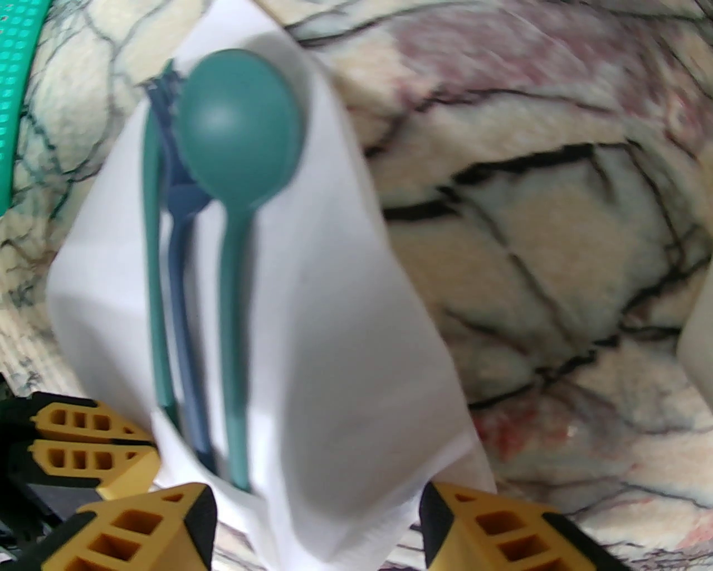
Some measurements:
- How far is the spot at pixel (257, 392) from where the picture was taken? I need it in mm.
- 116 millimeters
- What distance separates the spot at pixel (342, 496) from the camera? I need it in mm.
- 105 millimeters
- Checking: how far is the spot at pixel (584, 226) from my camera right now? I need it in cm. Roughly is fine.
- 7 centimeters
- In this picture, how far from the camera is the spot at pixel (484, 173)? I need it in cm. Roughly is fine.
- 8 centimeters
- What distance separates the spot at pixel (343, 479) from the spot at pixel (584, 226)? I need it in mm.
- 96 millimeters
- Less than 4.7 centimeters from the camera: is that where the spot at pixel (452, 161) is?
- no
